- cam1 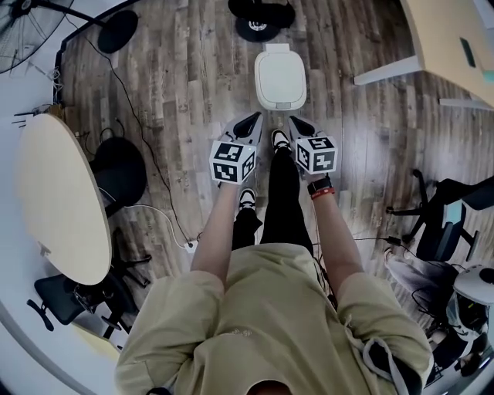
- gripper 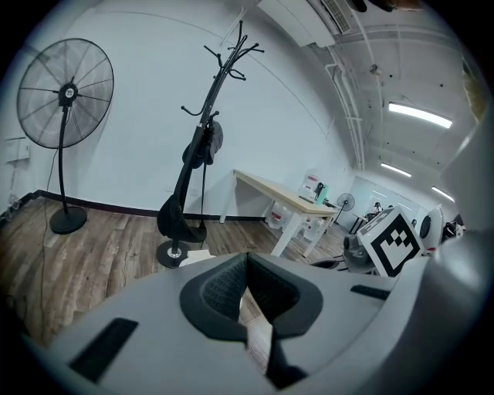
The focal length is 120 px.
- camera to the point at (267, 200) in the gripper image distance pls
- 206 cm
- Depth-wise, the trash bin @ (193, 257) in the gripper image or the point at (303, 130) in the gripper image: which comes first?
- the trash bin @ (193, 257) in the gripper image
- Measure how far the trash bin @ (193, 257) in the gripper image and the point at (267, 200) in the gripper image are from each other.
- 171 cm
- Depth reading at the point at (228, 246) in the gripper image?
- 124 cm
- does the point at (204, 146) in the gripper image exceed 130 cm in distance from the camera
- no
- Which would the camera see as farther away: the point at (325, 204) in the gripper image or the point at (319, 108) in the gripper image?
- the point at (325, 204) in the gripper image
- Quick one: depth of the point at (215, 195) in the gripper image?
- 148 cm
